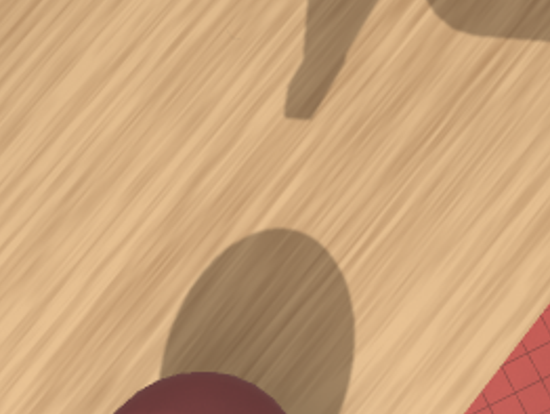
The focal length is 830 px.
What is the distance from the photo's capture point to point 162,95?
0.907ft

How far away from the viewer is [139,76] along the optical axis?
11.00 inches

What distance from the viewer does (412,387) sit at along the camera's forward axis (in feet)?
0.797

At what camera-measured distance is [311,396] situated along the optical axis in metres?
0.249

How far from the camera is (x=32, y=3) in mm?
292

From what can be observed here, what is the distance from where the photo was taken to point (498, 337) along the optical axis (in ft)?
0.788

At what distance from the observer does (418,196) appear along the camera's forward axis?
0.253m
